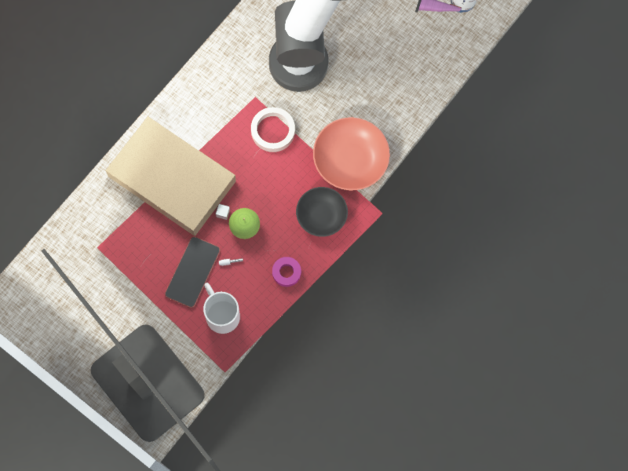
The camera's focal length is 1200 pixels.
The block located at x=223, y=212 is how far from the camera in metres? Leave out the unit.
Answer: 2.70
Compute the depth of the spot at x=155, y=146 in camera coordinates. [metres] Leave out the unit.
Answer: 2.72
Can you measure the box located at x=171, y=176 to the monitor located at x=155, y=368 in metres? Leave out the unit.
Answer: 0.43
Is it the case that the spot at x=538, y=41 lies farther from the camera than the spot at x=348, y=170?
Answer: Yes.
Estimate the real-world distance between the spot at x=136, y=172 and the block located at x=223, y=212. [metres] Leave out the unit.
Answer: 0.22
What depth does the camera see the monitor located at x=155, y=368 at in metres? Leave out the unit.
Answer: 2.62
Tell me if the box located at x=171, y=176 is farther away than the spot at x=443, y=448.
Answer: No.
